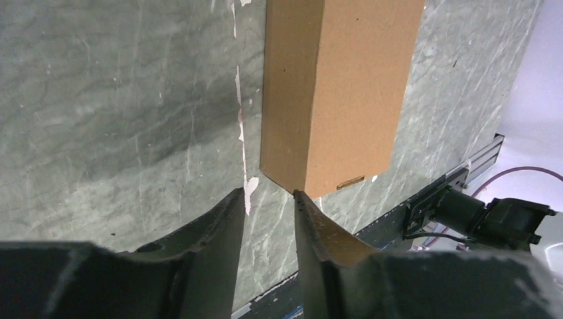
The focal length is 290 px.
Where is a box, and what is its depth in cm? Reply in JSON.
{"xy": [340, 42], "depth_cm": 15.3}
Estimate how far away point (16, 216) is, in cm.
13.6
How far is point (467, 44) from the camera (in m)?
0.361
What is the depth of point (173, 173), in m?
0.178
